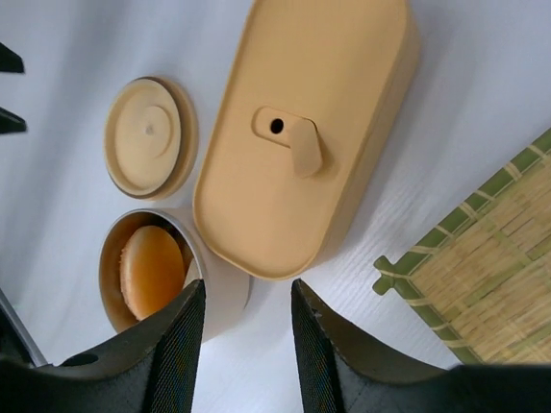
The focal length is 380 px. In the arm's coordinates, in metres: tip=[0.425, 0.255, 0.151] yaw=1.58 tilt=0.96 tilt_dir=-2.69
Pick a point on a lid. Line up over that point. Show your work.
Lid: pixel (152, 127)
Going straight down, the gripper lands at: (346, 256)
Error right in the image ≈ -0.177 m
Error up in the image ≈ 0.108 m
Image right, in the arm's axes = (cos(yaw), sin(yaw)) = (cos(1.58), sin(1.58)) = (-0.009, 1.000)
Image up, in the arm's axes = (-sin(yaw), cos(yaw)) = (-1.000, -0.009)
Move = error right × image right + error up × image up = -0.177 × (-0.009, 1.000) + 0.108 × (-1.000, -0.009) = (-0.106, -0.178) m
Target = tip + move = (0.425, 0.255) + (-0.106, -0.178) = (0.319, 0.077) m
Length of the move = √((-0.106)² + (-0.178)²) = 0.207 m
Lined up before moving (within 0.02 m)? 0.207 ≥ 0.02, so no
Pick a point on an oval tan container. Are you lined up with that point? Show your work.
Oval tan container: pixel (323, 69)
Going straight down, the gripper lands at: (346, 256)
Error right in the image ≈ 0.001 m
Error up in the image ≈ 0.111 m
Image right, in the arm's axes = (cos(yaw), sin(yaw)) = (cos(1.58), sin(1.58)) = (-0.009, 1.000)
Image up, in the arm's axes = (-sin(yaw), cos(yaw)) = (-1.000, -0.009)
Move = error right × image right + error up × image up = 0.001 × (-0.009, 1.000) + 0.111 × (-1.000, -0.009) = (-0.111, 0.000) m
Target = tip + move = (0.425, 0.255) + (-0.111, 0.000) = (0.314, 0.255) m
Length of the move = √((-0.111)² + 0.000²) = 0.111 m
Lined up (within 0.02 m)? 0.111 ≥ 0.02, so no
